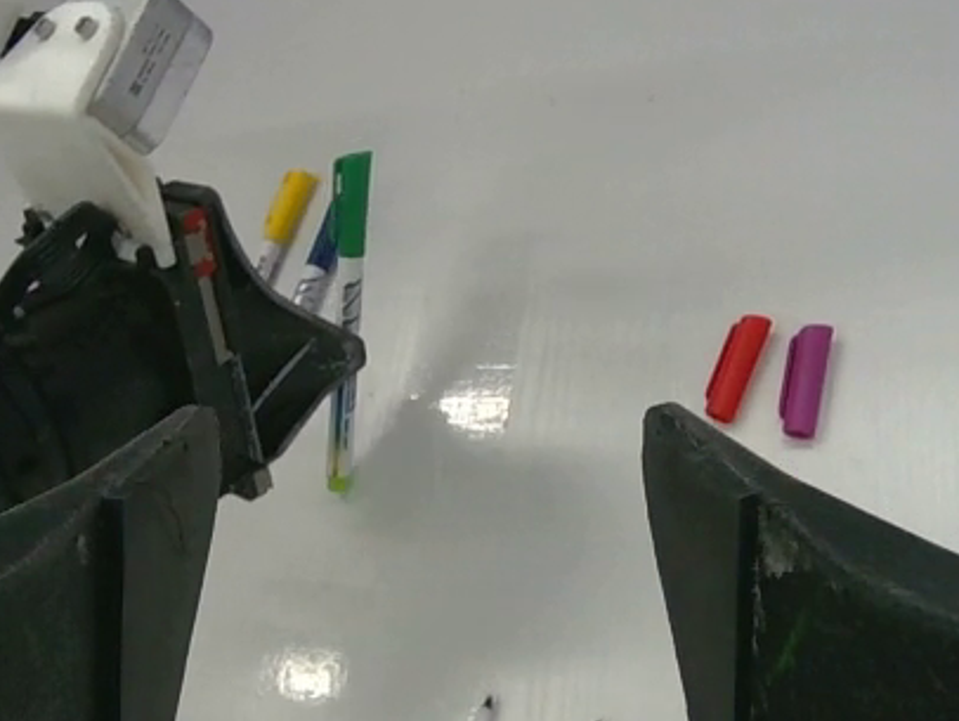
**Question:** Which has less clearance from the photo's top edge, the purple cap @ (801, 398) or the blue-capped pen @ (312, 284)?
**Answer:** the blue-capped pen

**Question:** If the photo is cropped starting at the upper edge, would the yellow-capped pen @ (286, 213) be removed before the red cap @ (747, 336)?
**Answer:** yes

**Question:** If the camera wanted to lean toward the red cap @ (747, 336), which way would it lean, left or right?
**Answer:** right

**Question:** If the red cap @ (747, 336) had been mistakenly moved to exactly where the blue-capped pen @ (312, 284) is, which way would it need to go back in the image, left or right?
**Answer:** right

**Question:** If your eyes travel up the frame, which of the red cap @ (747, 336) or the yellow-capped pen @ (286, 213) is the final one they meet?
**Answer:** the yellow-capped pen

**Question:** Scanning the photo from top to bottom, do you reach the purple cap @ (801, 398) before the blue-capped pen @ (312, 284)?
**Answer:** no

